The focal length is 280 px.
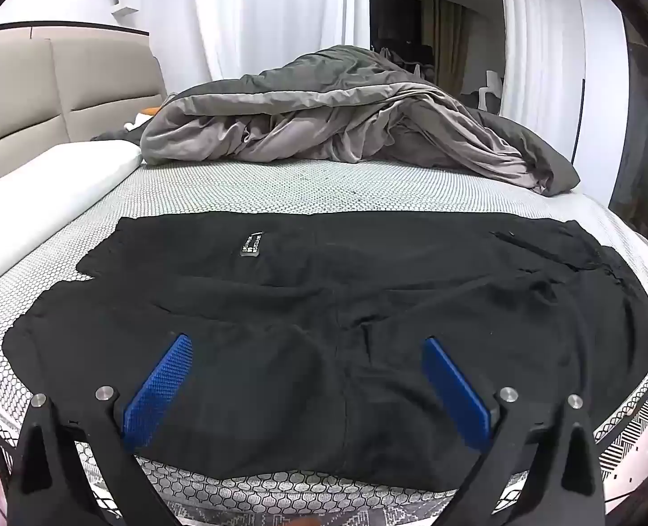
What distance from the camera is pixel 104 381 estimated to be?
17.9 centimetres

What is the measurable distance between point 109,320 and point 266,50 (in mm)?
2280

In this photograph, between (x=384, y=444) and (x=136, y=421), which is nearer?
(x=136, y=421)

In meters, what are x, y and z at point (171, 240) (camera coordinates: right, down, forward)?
(-0.234, -0.034, 0.381)

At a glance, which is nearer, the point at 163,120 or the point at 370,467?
the point at 370,467

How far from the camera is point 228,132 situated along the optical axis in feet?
2.278

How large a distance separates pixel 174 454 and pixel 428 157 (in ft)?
3.050

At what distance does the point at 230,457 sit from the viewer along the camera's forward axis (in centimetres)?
15.0

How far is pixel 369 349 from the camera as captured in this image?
0.243 metres

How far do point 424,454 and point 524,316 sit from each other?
0.221 m

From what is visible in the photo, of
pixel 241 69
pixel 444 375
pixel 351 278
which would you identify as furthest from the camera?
pixel 241 69

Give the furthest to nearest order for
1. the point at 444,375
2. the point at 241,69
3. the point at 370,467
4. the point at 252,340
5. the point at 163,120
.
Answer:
the point at 241,69, the point at 163,120, the point at 252,340, the point at 370,467, the point at 444,375

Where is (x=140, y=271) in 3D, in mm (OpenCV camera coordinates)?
(-251, 12, 320)

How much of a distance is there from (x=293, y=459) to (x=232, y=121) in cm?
80.8

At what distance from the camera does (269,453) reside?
0.515ft

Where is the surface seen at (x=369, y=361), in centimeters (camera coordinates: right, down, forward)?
(4.1, 8.7, 23.2)

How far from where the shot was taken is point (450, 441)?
0.524 feet

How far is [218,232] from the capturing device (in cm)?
40.8

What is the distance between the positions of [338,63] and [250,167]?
435 millimetres

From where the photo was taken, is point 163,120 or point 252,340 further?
point 163,120

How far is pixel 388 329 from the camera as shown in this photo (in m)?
0.265

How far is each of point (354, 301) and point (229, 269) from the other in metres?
0.160

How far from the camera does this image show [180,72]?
1.684m
